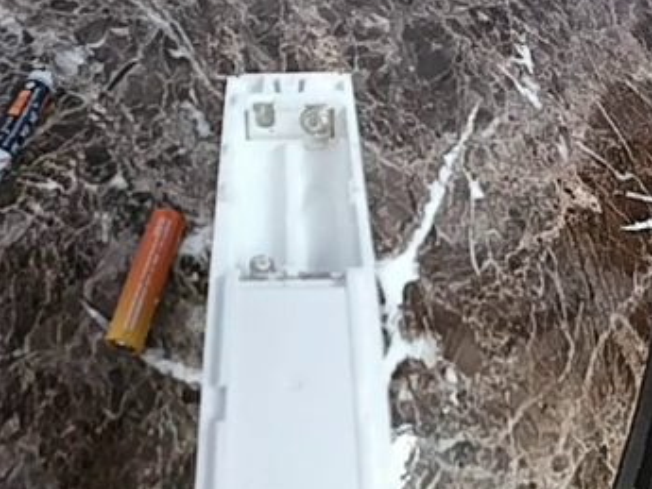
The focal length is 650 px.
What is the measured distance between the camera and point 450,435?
195 millimetres

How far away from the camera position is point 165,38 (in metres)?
0.224

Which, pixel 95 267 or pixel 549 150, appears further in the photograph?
pixel 549 150

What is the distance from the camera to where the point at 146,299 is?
0.167 m

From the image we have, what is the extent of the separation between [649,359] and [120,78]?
23.3 centimetres

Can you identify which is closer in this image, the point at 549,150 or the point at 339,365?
the point at 339,365

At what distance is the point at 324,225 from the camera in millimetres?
127

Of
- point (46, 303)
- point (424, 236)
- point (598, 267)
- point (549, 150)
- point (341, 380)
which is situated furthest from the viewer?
point (549, 150)

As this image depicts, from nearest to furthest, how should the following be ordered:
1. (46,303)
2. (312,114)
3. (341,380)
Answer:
(341,380)
(312,114)
(46,303)

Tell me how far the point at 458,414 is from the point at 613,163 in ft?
0.549

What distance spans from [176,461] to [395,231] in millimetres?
108

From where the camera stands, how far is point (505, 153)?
0.266 m

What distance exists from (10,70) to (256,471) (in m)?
0.168

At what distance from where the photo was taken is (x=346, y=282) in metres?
0.110

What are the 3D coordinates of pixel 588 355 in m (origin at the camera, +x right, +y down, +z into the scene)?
(0.101, 0.042, 0.232)

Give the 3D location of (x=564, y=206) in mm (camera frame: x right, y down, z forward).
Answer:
(102, -16, 265)

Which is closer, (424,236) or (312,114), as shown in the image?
(312,114)

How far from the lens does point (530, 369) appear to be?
8.60 inches

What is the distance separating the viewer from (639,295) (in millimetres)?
261

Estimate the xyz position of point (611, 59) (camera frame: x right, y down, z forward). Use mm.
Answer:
(169, -108, 348)

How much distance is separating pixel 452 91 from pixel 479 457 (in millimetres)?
153

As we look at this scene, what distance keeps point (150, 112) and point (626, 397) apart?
0.206 m

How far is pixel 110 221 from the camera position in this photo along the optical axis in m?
0.184
